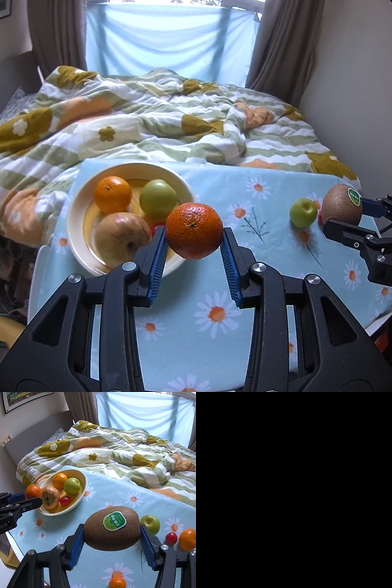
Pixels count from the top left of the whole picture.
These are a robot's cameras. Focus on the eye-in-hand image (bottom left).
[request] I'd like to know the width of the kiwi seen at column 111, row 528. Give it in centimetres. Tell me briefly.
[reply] The physical width of the kiwi seen at column 111, row 528 comes out to 5.7 cm.
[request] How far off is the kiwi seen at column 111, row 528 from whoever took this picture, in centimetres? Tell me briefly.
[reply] The kiwi seen at column 111, row 528 appears at a camera distance of 9.5 cm.
